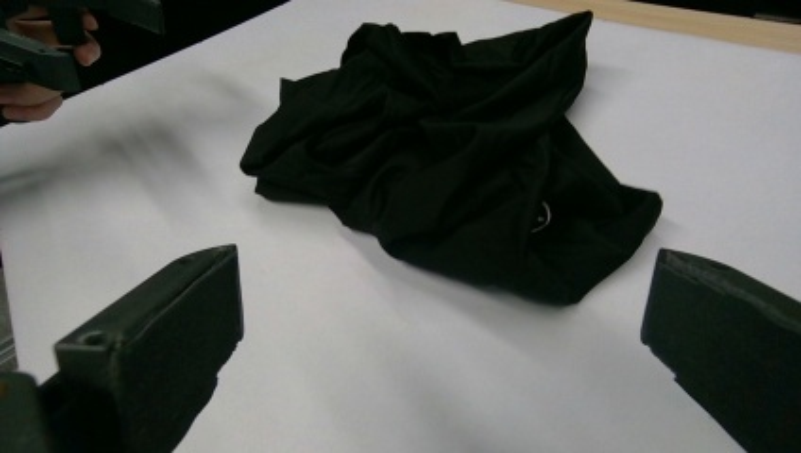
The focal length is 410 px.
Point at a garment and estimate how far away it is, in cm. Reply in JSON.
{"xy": [463, 150], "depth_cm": 20.6}
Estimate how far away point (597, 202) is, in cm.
21.3
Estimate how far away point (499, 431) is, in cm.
16.1
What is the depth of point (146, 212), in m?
0.302
